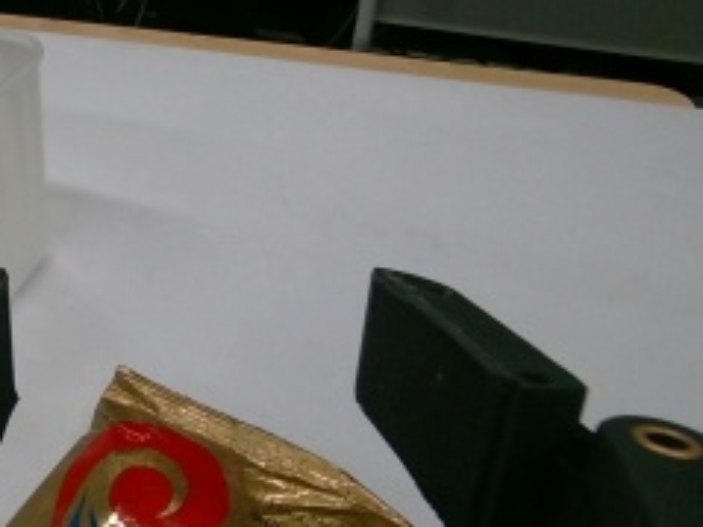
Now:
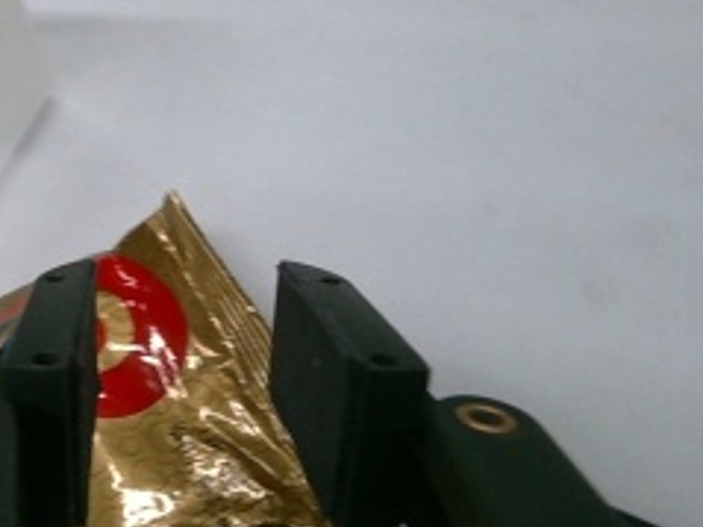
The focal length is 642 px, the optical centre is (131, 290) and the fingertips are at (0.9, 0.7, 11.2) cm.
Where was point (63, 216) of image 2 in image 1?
[53, 356]
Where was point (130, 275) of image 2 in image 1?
[139, 431]
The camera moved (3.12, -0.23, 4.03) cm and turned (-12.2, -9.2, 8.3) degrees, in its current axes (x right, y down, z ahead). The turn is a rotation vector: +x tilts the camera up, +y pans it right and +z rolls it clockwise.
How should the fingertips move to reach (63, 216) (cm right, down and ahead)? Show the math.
In image 1: (53, 356)
Lens distortion: small
Corrected for the turn = (53, 356) rotated by (12.2, 9.2, -8.3) degrees = (157, 222)
Parallax in x = 157 - 63 = 94 px
Pixels from centre = 157 - 131 = 26 px
Depth = (focal length * move right - pixels from centre * move ahead) / parallax = (642 * 3.12 - 26 * 4.03) / 94 = (2003.04 - 104.78) / 94 = 1898.26 / 94 = 20.2 cm
Right of the camera = (x - centre x) * depth / focal length = (63 - 131) * 20.2 / 642 = -2.1 cm
Down from the camera = (y - centre y) * depth / focal length = (216 - 290) * 20.2 / 642 = -2.3 cm
Offset = (right, down, depth) - fingertips = (-2.1, -2.3, 20.2) - (0.9, 0.7, 11.2) = (-3.0, -3.0, 9.0) cm
Is that point where the fingertips would close? no
